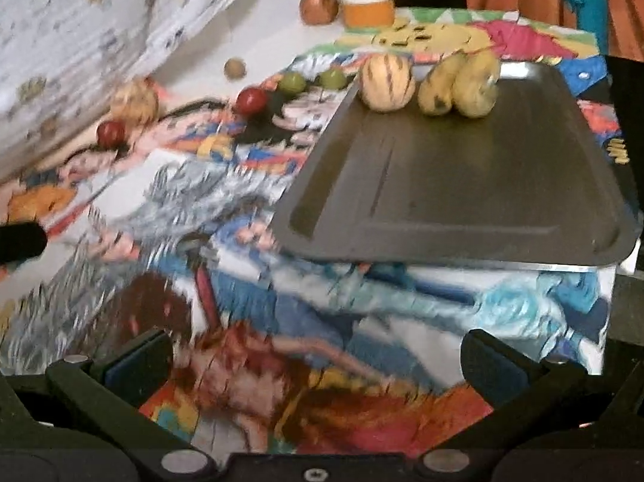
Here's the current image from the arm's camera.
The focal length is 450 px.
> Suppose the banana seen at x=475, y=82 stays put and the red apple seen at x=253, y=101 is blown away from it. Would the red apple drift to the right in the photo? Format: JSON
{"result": "no"}
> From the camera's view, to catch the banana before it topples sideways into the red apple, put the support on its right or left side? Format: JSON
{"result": "left"}
